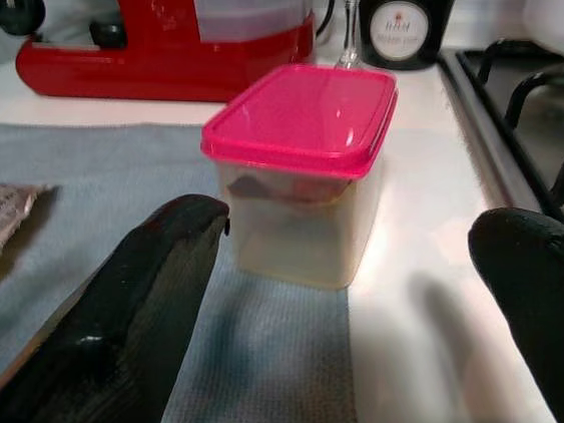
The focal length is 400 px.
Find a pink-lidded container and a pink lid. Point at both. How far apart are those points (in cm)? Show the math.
Pink-lidded container: pixel (295, 144), depth ≈ 13.9 cm
Pink lid: pixel (308, 119), depth ≈ 15.6 cm
Gap in the image plane ≈ 1.2 cm
Depth gap = 15.6 - 13.9 = 1.7 cm
Total distance = √(gap in the image plane² + depth gap²) = √(1.2² + 1.7²) = 2.1 cm
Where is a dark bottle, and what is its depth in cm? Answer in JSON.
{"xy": [406, 6], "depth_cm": 38.4}
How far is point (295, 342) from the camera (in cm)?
14.6
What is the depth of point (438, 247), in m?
0.20
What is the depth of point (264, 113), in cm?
16.1
